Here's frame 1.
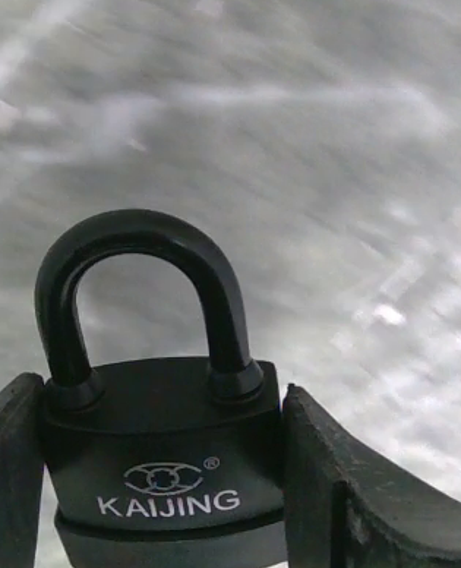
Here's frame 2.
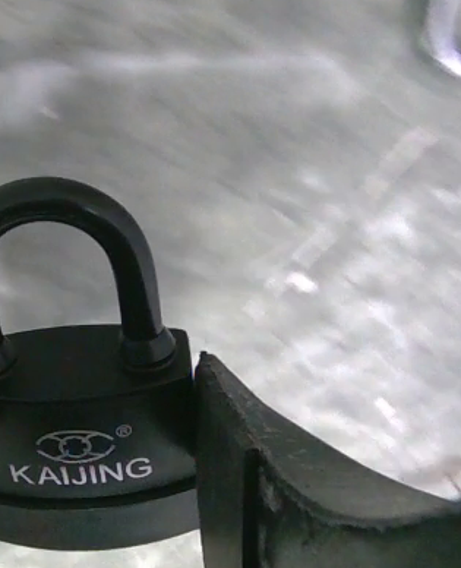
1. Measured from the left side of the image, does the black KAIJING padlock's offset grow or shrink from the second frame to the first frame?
grow
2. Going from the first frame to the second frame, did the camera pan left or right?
right
